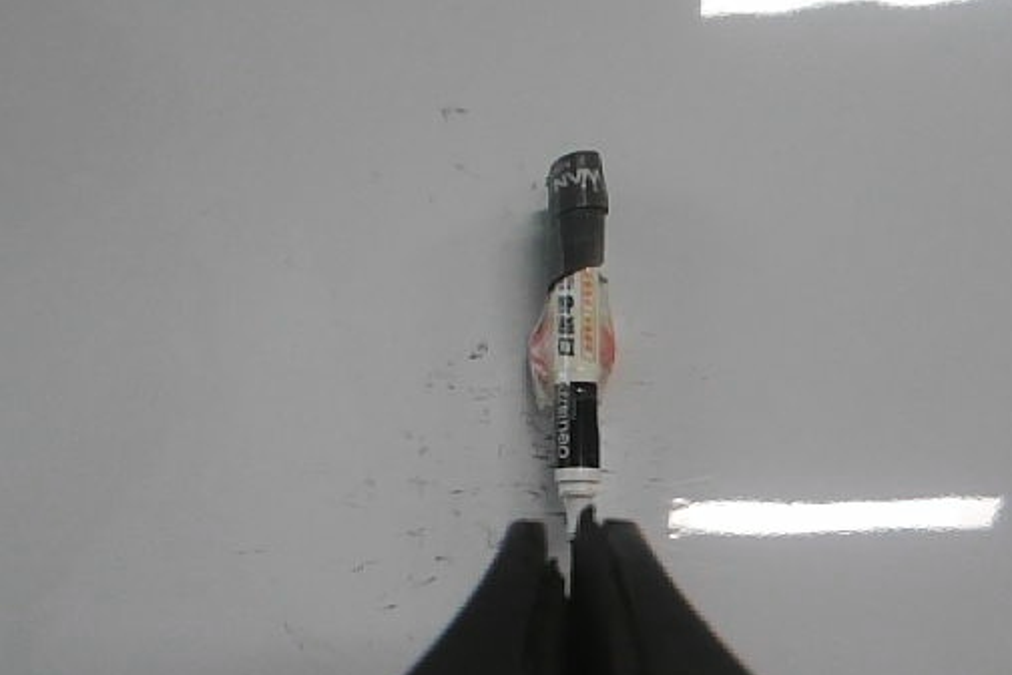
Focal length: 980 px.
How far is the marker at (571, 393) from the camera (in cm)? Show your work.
Real size ≈ 12.7 cm
Edge pixels: (571, 153), (571, 535)
Size in the image = 535 - 153 = 382 px
Distance from the camera = focal length × real size / size in the image = 980 × 12.7 / 382 = 32.6 cm
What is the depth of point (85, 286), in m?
0.35
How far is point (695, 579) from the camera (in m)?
0.33
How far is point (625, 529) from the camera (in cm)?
12.3
